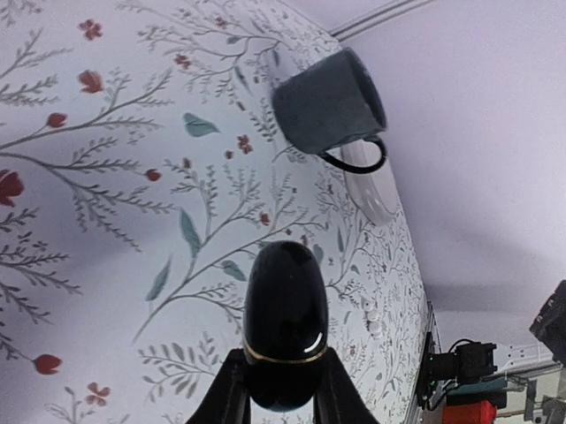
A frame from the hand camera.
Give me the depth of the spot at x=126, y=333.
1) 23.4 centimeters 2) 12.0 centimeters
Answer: 2
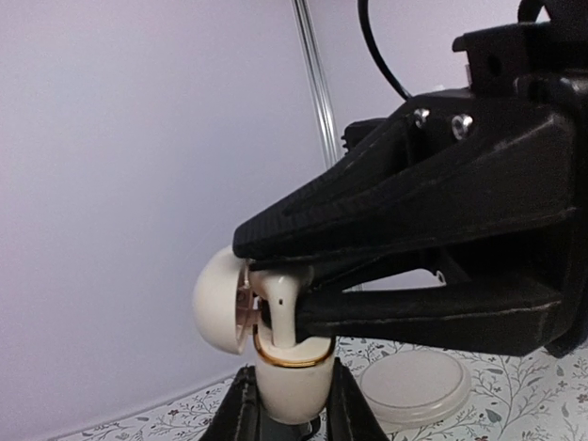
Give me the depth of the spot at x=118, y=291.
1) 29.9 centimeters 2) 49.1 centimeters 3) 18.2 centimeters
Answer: 2
